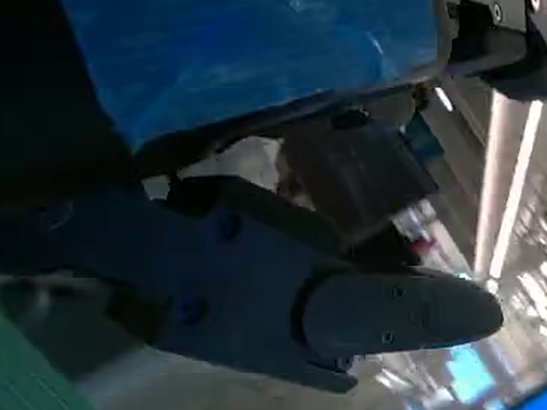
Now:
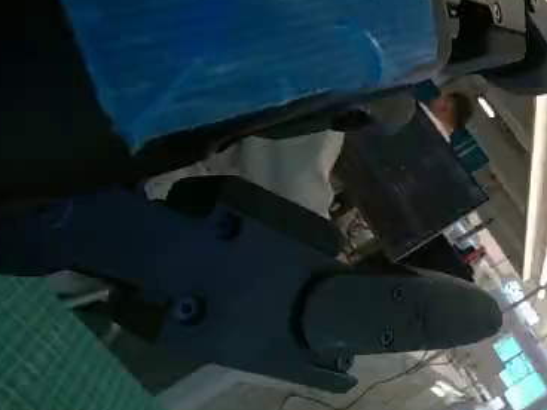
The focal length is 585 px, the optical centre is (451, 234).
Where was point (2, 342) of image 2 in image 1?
out of view
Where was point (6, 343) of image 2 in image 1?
out of view
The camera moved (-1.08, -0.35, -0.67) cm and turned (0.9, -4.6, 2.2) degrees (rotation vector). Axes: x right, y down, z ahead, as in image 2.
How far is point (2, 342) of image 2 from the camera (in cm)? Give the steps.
In image 1: out of view, so can't triangulate
Depth by eye ≈ 34.3 cm
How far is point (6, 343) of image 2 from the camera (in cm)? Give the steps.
In image 1: out of view, so can't triangulate
Depth by eye ≈ 34.5 cm
